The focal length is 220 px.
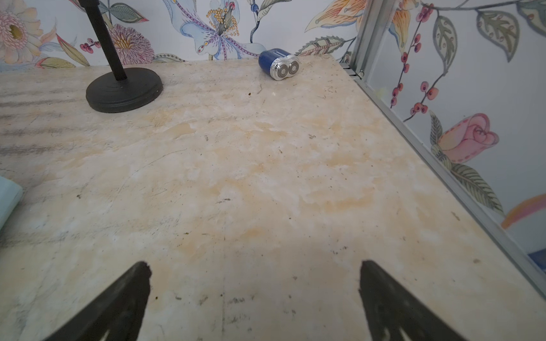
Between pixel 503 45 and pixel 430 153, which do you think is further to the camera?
pixel 430 153

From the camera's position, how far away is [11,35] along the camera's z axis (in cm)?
32.3

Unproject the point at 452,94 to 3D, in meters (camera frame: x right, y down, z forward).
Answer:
(0.247, -0.099, 0.317)

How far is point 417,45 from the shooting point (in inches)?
14.22

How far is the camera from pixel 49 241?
6.90 inches

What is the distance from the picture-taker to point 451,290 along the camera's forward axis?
0.182 meters

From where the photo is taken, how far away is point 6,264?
160 millimetres

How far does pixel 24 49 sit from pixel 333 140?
1.859ft

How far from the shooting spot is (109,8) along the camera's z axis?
1.071ft

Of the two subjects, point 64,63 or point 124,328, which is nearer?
point 124,328

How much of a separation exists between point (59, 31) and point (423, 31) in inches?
24.31

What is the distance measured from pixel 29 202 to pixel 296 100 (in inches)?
13.65

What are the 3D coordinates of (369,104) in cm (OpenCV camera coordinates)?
(15.1, -9.8, 34.9)

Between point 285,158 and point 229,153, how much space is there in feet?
0.227

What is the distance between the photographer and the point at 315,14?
1.310 feet

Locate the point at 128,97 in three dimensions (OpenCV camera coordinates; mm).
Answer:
(-216, -102, 296)

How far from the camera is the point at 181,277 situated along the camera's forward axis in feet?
0.552

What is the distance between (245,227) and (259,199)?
0.032 metres

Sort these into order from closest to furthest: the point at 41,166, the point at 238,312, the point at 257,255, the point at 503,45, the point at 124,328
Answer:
1. the point at 124,328
2. the point at 238,312
3. the point at 257,255
4. the point at 41,166
5. the point at 503,45

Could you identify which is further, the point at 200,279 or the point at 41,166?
the point at 41,166

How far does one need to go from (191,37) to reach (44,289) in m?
0.396

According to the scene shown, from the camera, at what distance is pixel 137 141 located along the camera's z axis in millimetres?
263

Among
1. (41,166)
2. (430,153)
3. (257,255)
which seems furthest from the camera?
(430,153)
